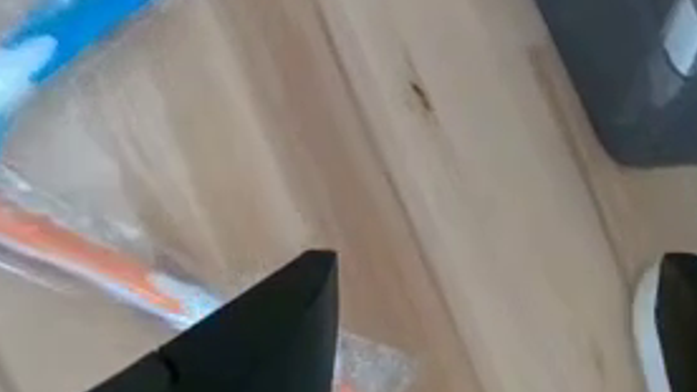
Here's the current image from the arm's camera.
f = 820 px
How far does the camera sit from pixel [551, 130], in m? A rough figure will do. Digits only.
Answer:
0.30
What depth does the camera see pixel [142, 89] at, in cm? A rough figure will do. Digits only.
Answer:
23
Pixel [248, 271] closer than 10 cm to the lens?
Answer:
no
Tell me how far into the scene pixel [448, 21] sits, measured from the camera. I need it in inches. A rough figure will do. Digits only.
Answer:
11
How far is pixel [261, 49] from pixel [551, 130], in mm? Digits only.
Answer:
116
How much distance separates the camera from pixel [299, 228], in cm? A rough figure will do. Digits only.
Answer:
25
